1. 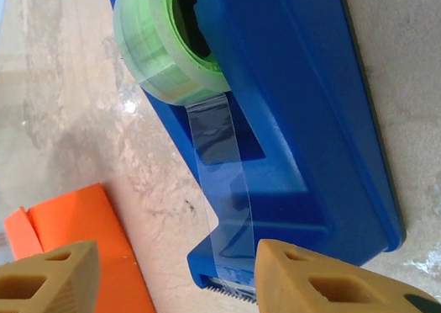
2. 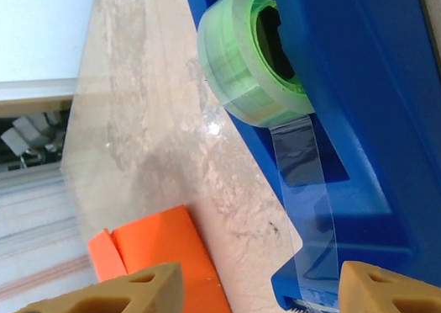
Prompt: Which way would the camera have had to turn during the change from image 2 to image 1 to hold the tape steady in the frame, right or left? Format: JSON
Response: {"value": "left"}

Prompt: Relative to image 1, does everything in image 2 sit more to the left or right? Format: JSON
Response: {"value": "right"}

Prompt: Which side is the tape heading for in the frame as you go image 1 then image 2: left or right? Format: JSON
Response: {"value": "right"}

